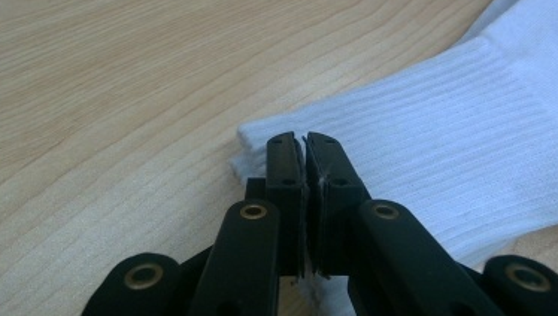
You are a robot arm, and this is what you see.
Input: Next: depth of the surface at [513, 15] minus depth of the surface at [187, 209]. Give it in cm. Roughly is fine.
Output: Approximately 4 cm.
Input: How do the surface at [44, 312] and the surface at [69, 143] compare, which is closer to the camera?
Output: It's the surface at [44, 312].
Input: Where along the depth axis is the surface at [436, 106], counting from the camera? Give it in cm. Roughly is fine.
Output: The surface at [436, 106] sits about 13 cm away.
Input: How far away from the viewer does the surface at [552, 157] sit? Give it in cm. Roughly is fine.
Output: I'd say 11 cm.
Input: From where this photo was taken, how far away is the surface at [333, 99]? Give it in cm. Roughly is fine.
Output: It's about 14 cm away.
